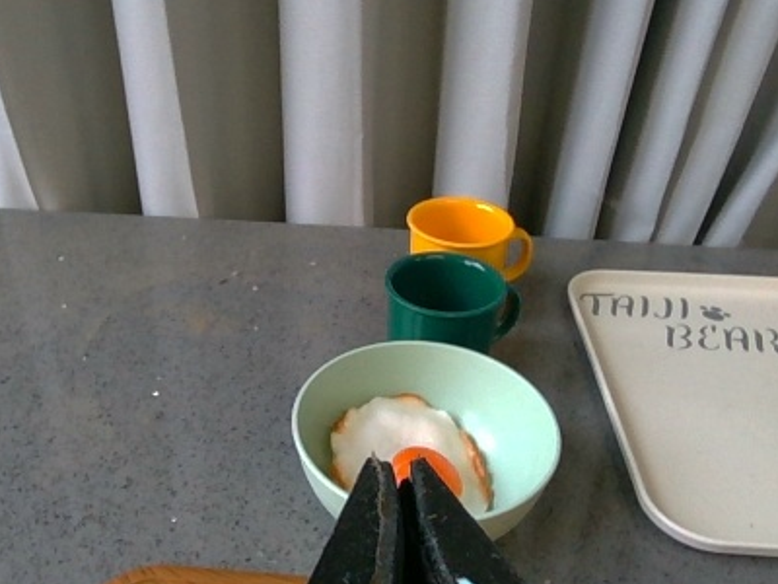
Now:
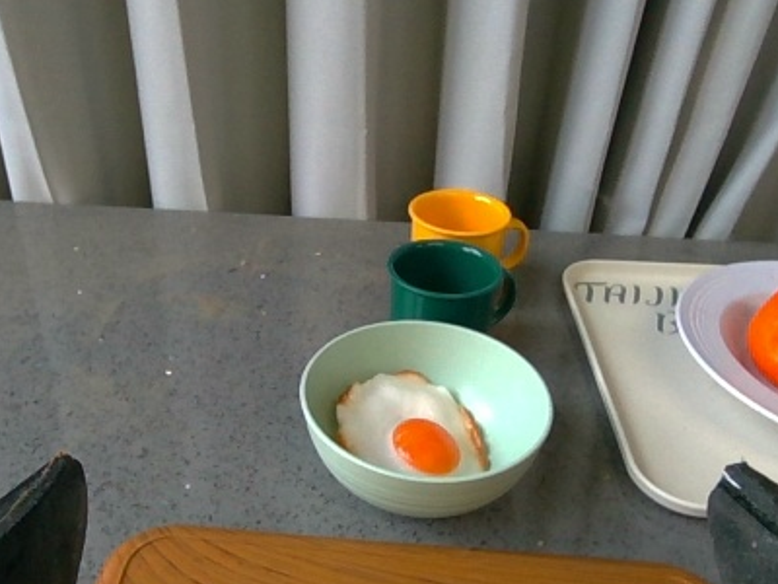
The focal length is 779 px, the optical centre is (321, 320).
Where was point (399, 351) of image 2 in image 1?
[397, 373]
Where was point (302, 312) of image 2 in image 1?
[296, 327]
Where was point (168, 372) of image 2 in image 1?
[155, 393]
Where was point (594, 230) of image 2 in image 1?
[599, 237]
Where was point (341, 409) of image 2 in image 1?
[336, 437]
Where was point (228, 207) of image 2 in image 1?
[220, 213]
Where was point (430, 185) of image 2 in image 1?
[429, 192]
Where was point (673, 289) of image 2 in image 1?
[683, 300]
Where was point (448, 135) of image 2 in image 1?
[447, 139]
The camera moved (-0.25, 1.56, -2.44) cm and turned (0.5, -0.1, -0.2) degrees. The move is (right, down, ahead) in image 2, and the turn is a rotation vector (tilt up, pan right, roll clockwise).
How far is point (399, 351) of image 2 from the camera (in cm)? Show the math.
Match in image 1: (397, 373)
Lens distortion: small
With the camera's turn undone = (397, 373) rotated by (-0.5, 0.1, 0.2) degrees = (398, 380)
Shift in y = 380 − 351 = 29 px
Pixels from centre = 380 − 320 = 60 px
Depth = (focal length × move down − pixels from centre × move ahead) ÷ shift = (779 × 1.56 − 60 × (-2.44)) ÷ 29 = (1215.24 − (-146.4)) ÷ 29 = 1361.64 ÷ 29 = 47.0 cm
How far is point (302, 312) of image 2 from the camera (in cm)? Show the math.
Match in image 1: (296, 327)
Lens distortion: small
With the camera's turn undone = (296, 327) rotated by (-0.5, 0.1, 0.2) degrees = (297, 334)
Shift in y = 334 − 312 = 22 px
Pixels from centre = 334 − 320 = 14 px
Depth = (focal length × move down − pixels from centre × move ahead) ÷ shift = (779 × 1.56 − 14 × (-2.44)) ÷ 22 = (1215.24 − (-34.16)) ÷ 22 = 1249.4 ÷ 22 = 56.8 cm
